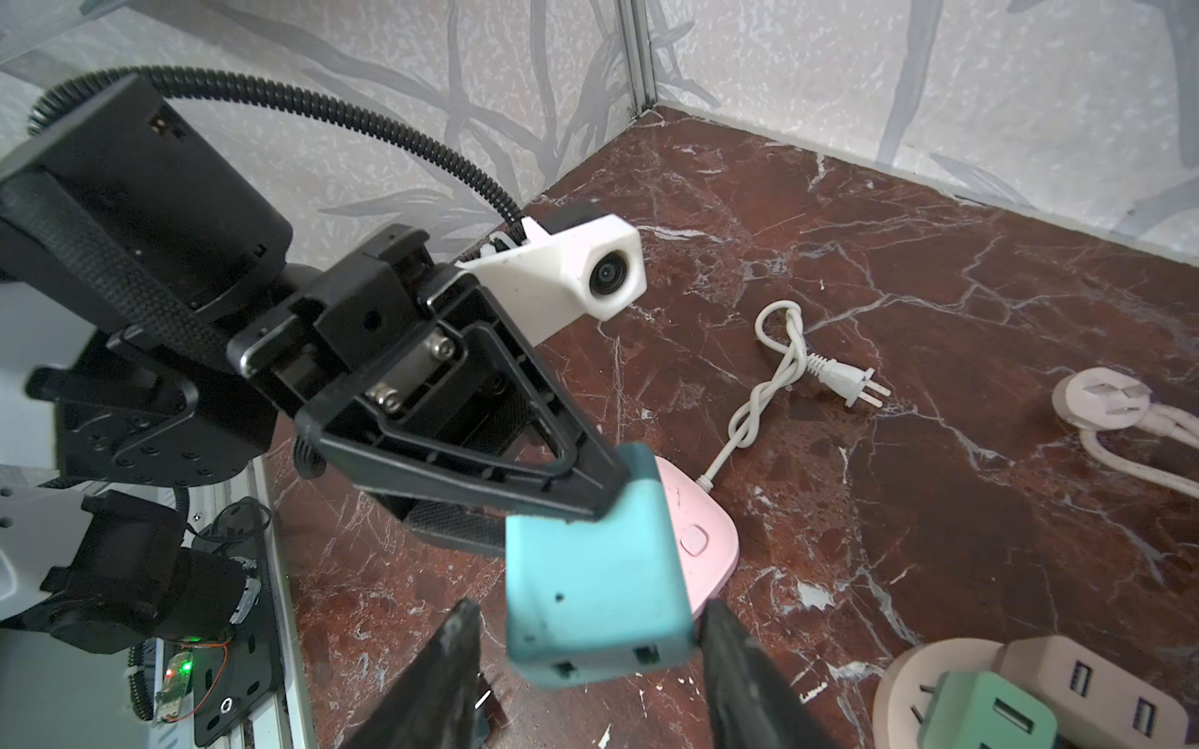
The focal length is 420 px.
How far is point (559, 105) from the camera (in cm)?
65.6
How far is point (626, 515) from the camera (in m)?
0.099
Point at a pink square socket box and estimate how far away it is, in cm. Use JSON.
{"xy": [705, 532], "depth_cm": 28.4}
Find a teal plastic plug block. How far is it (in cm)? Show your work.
Pixel: (597, 588)
Edge pixels: (506, 584), (676, 550)
Size in the image = √((676 − 506)² + (584 − 550)²) = 173 px
Actual size ≈ 3.8 cm
Depth = focal length × actual size / size in the image = 420 × 3.8 / 173 = 9.2 cm
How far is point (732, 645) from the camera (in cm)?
7.6
